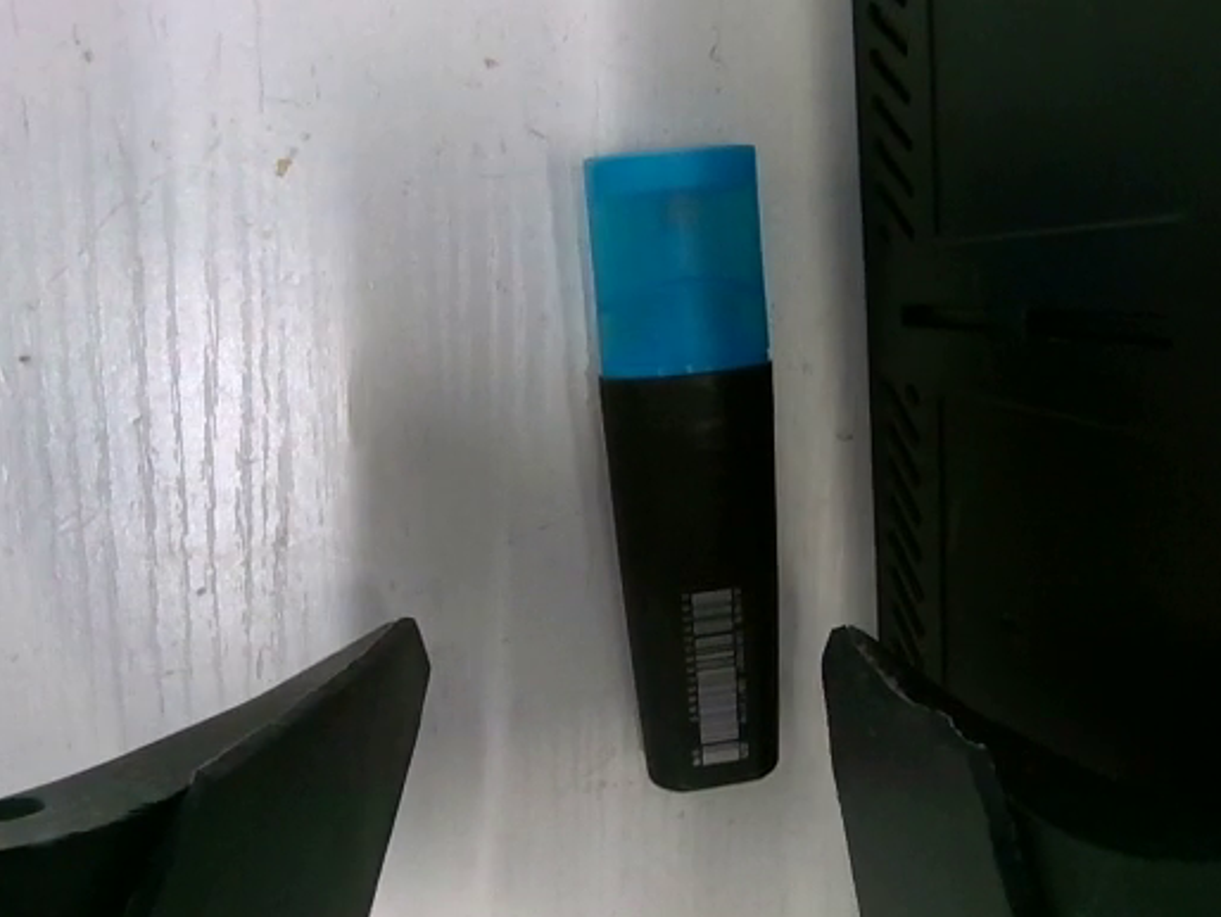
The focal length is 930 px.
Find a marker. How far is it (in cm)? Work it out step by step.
Pixel: (685, 504)
Opposite edges: (667, 151), (716, 786)
Size in pixels = √((716 - 667)² + (786 - 151)²) = 637 px
Actual size ≈ 10.3 cm
Distance = focal length × actual size / size in pixels = 930 × 10.3 / 637 = 15.0 cm
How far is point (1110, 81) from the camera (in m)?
0.090
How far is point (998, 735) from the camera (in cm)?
9.8
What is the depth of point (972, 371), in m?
0.126
